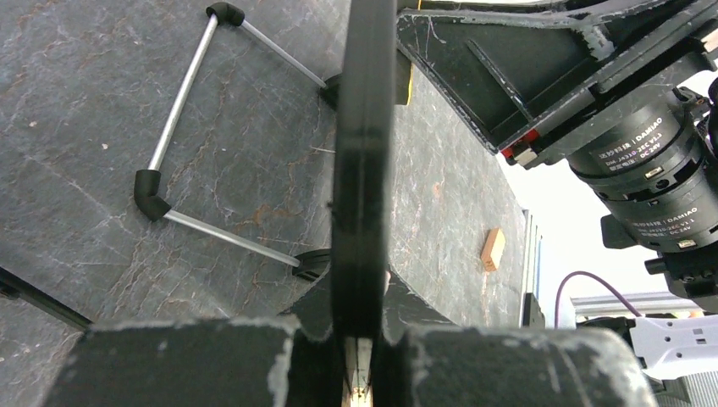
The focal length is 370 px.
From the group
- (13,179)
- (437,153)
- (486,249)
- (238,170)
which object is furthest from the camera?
(486,249)

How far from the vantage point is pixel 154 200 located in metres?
0.179

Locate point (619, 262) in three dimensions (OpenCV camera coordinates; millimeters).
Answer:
(527, 119, 751)

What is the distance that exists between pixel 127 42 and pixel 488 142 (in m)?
0.194

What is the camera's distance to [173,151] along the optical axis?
197 mm

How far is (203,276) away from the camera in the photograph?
0.193 meters

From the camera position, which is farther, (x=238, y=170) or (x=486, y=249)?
(x=486, y=249)

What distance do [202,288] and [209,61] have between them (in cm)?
13.9

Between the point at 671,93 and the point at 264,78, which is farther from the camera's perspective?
the point at 264,78

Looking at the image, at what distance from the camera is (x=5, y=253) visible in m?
0.137

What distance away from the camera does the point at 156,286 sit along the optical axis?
0.174 metres

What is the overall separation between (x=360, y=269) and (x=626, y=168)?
19.0 cm

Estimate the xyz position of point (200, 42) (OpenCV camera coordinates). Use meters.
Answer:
(-0.103, -0.101, 0.226)

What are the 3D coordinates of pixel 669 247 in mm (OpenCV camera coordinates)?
(178, 25, 211)

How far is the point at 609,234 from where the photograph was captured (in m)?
0.244

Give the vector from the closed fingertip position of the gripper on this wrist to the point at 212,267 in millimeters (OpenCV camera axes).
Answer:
(-81, 16, 49)

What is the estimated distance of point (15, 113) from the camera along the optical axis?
0.149 m

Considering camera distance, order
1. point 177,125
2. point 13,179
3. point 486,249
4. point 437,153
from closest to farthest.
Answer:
point 13,179, point 177,125, point 437,153, point 486,249

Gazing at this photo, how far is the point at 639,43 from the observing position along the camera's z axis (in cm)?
14.5

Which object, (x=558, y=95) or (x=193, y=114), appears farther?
(x=193, y=114)

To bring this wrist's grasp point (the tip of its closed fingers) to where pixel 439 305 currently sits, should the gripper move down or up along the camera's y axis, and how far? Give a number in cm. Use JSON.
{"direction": "down", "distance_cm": 8.5}

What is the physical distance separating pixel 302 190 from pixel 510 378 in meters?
0.242

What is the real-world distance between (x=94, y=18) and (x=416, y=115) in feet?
1.080

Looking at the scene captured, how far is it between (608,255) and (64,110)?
0.881 m

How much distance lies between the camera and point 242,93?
0.797 ft

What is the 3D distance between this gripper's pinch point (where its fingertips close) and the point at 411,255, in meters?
0.217

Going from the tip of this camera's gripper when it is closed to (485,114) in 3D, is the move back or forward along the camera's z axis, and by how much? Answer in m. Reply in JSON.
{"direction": "forward", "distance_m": 0.033}
